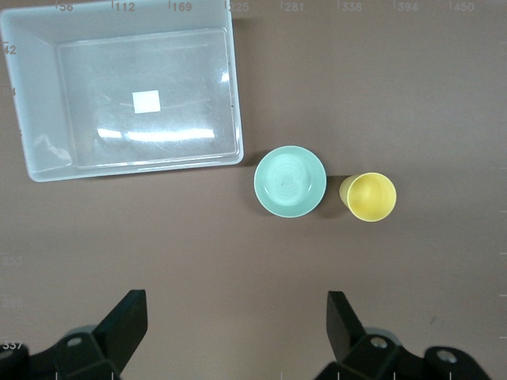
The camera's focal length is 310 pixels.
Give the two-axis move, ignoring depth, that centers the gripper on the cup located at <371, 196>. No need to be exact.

208 mm to the right and 24 mm up

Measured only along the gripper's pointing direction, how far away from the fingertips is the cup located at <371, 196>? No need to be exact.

368 mm

